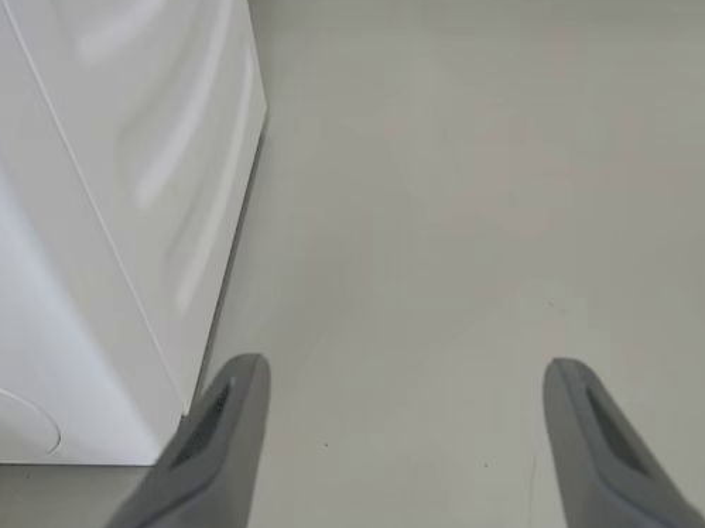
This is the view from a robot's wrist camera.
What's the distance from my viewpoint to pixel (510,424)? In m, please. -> Its depth is about 0.417 m.
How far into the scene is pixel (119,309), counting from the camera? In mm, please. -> Roughly 339 mm from the viewpoint.
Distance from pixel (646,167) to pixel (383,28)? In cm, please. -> 32.5 cm or so.
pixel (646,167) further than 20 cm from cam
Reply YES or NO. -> YES.
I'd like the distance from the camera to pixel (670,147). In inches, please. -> Roughly 22.7 in.
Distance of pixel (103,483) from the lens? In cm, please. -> About 41.5 cm from the camera.
